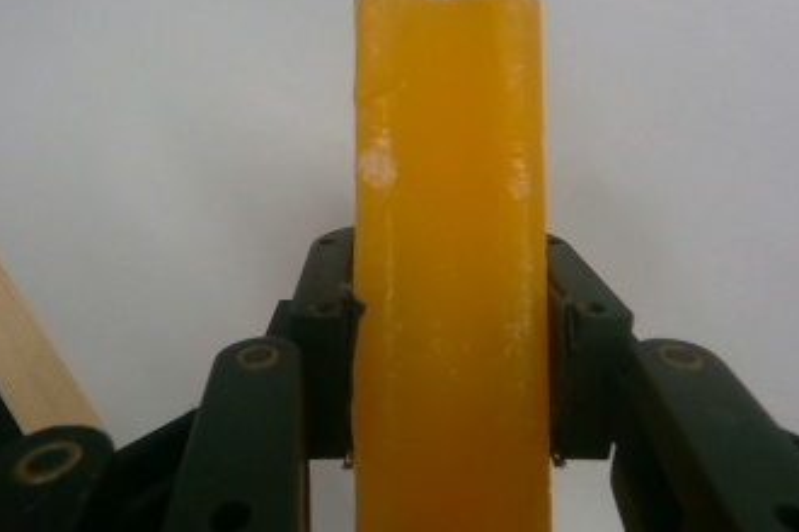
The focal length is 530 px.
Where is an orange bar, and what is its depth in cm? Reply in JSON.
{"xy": [451, 371], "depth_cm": 8.1}
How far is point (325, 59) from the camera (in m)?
0.211
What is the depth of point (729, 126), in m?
0.209
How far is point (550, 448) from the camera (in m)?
0.083
